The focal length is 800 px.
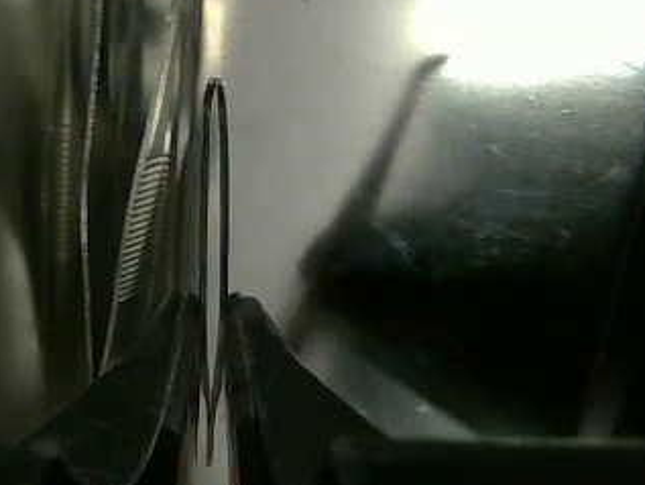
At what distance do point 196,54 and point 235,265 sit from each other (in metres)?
0.045

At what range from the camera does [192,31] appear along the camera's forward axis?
15.9 cm

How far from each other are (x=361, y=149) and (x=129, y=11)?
0.209 ft

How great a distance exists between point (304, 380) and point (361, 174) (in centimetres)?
5.4

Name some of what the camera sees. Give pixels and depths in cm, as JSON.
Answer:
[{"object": "thin silver-grey metal instrument", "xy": [216, 206], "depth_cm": 16.7}]

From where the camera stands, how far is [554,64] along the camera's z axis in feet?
0.401

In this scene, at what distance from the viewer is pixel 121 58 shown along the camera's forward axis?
17.3 centimetres

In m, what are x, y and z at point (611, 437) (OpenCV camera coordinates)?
(0.044, 0.030, 0.132)

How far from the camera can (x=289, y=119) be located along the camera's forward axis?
5.96 inches

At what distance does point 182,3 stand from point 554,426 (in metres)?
0.103

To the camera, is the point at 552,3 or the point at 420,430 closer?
the point at 552,3

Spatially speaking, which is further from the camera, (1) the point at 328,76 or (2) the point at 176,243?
(2) the point at 176,243

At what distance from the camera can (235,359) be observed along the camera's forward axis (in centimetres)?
11.0

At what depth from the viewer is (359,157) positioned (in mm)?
145

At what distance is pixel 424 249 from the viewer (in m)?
0.142

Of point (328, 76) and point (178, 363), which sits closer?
point (178, 363)

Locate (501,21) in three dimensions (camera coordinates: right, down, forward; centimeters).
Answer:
(2.7, -3.4, 12.5)

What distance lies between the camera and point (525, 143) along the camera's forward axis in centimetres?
12.8
